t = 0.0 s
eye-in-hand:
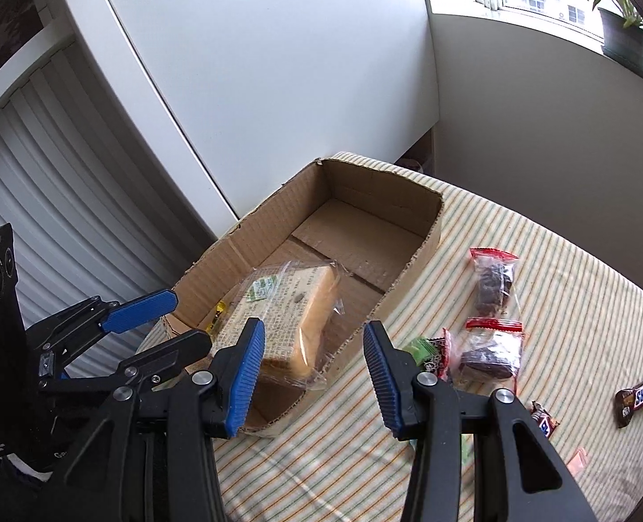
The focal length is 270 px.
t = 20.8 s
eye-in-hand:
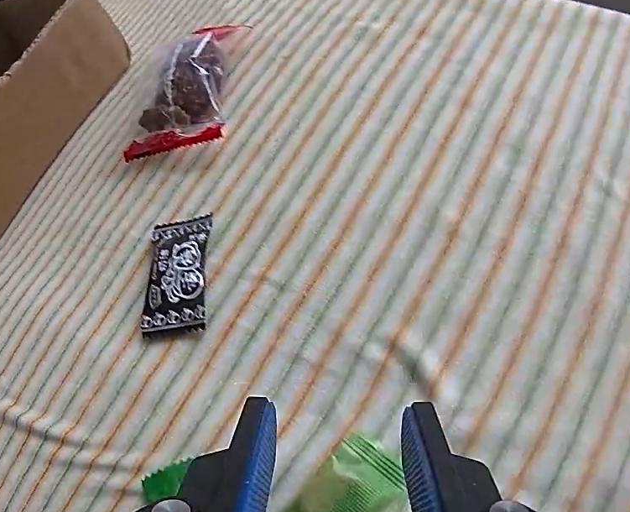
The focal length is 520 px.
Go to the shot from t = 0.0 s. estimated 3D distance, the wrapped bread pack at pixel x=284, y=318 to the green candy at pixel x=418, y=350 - 11 centimetres
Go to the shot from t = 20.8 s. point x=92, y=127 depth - 26 centimetres
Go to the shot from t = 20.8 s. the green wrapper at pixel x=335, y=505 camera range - 13 centimetres
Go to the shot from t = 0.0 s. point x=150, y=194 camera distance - 35 centimetres
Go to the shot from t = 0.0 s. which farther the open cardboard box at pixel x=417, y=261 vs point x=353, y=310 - point x=353, y=310
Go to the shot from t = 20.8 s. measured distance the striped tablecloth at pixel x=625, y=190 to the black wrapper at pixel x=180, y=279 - 16 centimetres
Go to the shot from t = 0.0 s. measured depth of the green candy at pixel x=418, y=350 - 20 centimetres
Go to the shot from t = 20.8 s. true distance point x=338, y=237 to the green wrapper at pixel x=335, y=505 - 9 centimetres
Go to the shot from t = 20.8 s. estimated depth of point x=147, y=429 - 16 centimetres
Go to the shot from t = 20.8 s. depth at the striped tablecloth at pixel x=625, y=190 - 15 centimetres
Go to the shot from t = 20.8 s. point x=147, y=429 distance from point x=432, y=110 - 16 centimetres
